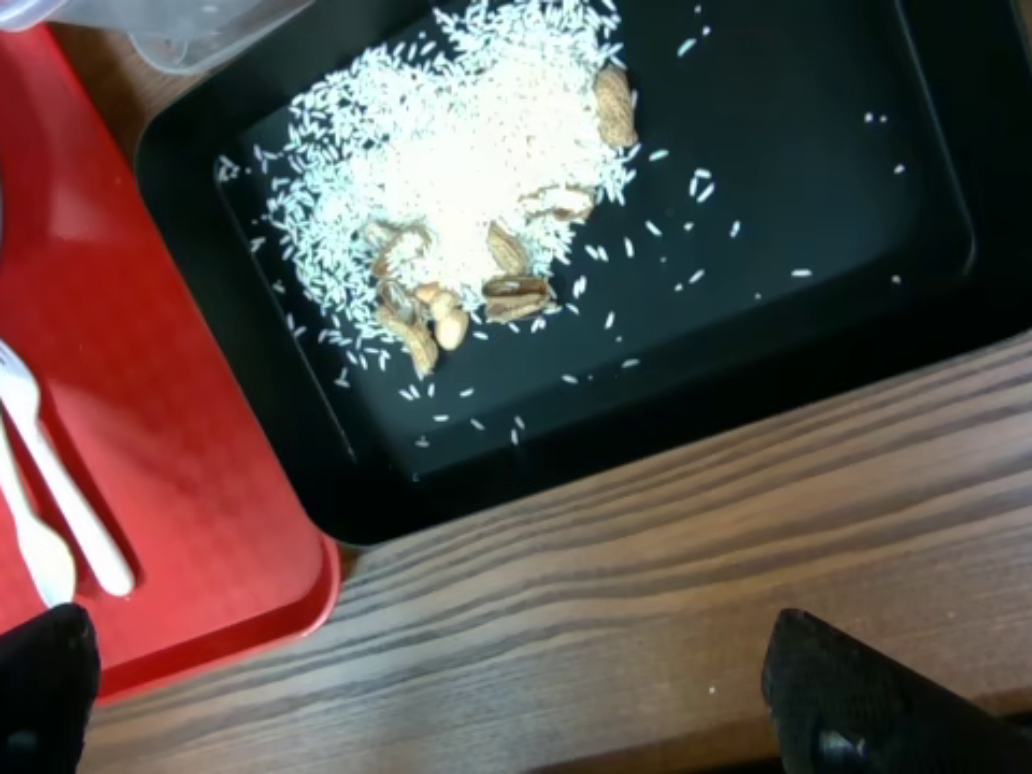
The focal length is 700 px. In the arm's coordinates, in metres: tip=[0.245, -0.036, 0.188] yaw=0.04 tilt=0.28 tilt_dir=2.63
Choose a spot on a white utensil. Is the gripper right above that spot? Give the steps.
White utensil: pixel (13, 379)
Spot straight below the gripper: (551, 342)
Offset right in the picture ≈ -0.267 m
Offset up in the picture ≈ -0.035 m
Picture right, in the arm's axes = (cos(yaw), sin(yaw)) = (cos(0.04), sin(0.04)) = (0.999, 0.040)
Picture up, in the arm's axes = (-sin(yaw), cos(yaw)) = (-0.040, 0.999)
Move = offset right × picture right + offset up × picture up = -0.267 × (0.999, 0.040) + (-0.035) × (-0.040, 0.999) = (-0.265, -0.046) m
Target = tip + move = (0.245, -0.036) + (-0.265, -0.046) = (-0.020, -0.082) m
Length of the move = √((-0.265)² + (-0.046)²) = 0.269 m
Lined up (within 0.02 m)? 0.269 ≥ 0.02, so no
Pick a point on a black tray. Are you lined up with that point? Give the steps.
Black tray: pixel (940, 248)
Spot straight below the gripper: (551, 342)
Offset right in the picture ≈ 0.129 m
Offset up in the picture ≈ 0.042 m
Picture right, in the arm's axes = (cos(yaw), sin(yaw)) = (cos(0.04), sin(0.04)) = (0.999, 0.040)
Picture up, in the arm's axes = (-sin(yaw), cos(yaw)) = (-0.040, 0.999)
Move = offset right × picture right + offset up × picture up = 0.129 × (0.999, 0.040) + 0.042 × (-0.040, 0.999) = (0.127, 0.047) m
Target = tip + move = (0.245, -0.036) + (0.127, 0.047) = (0.372, 0.011) m
Length of the move = √(0.127² + 0.047²) = 0.135 m
Lined up (within 0.02 m)? 0.135 ≥ 0.02, so no
